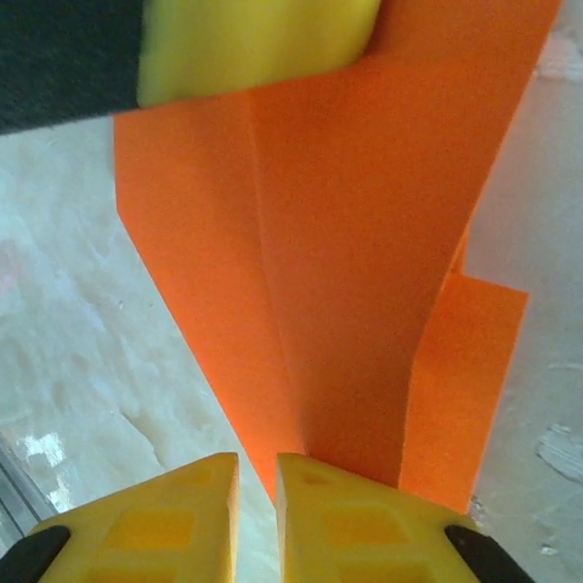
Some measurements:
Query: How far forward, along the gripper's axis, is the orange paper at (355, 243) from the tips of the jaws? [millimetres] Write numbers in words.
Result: Eleven millimetres.
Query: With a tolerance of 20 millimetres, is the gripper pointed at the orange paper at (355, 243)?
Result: No.
